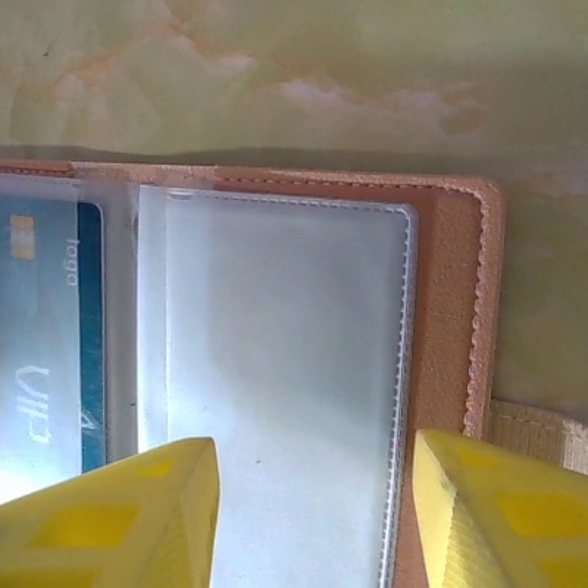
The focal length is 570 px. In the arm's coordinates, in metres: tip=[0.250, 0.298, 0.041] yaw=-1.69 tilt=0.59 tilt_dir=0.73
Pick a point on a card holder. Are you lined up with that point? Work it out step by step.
Card holder: pixel (456, 307)
Where the gripper would land: (372, 406)
Gap right in the picture ~ 0.017 m
Gap up in the picture ~ 0.021 m
Picture right, in the arm's axes = (cos(yaw), sin(yaw)) = (cos(-1.69), sin(-1.69)) = (-0.119, -0.993)
Picture up, in the arm's axes = (-sin(yaw), cos(yaw)) = (0.993, -0.119)
Move = gap right * picture right + gap up * picture up = 0.017 * (-0.119, -0.993) + 0.021 * (0.993, -0.119) = (0.019, -0.019) m
Goal = tip + move = (0.250, 0.298) + (0.019, -0.019) = (0.269, 0.279) m
Distance to move = sqrt(0.019**2 + (-0.019)**2) = 0.027 m
Lined up (within 0.02 m)? 0.027 >= 0.02, so no
